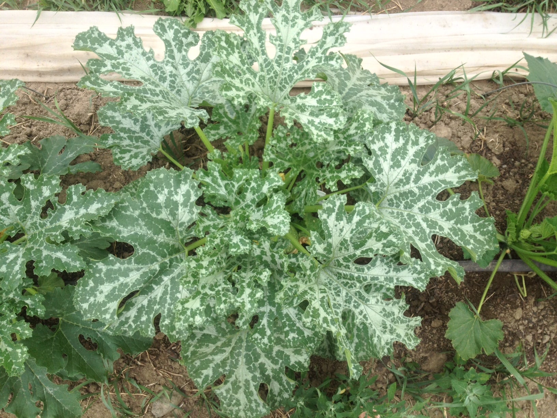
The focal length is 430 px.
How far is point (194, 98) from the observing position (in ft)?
5.95

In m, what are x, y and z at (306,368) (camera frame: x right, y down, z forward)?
(0.12, 0.70, 1.89)

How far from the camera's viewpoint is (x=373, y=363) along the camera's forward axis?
2.19 meters

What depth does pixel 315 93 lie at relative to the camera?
1604mm

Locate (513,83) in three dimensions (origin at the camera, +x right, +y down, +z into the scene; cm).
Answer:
(134, -71, 247)

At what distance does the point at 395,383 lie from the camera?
1.94 m

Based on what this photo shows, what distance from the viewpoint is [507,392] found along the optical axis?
222cm

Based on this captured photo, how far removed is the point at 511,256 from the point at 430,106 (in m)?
0.91

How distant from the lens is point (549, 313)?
2270mm

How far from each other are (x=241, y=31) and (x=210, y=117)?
65 cm

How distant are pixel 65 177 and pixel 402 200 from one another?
1.65m

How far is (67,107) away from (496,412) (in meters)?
2.62

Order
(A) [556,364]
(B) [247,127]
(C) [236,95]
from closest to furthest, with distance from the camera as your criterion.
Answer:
(C) [236,95] → (B) [247,127] → (A) [556,364]

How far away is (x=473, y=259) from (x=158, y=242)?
126cm

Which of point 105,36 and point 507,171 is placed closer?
point 105,36

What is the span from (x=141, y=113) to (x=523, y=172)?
2.00 m

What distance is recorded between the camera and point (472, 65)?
8.06 feet

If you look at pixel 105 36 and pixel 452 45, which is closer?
pixel 105 36

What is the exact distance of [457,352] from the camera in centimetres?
205

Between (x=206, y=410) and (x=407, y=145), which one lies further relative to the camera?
(x=206, y=410)

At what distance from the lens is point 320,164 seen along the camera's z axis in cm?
229

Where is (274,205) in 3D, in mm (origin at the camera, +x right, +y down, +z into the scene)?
(-15, -12, 1551)

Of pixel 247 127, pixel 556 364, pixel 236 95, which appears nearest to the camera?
pixel 236 95
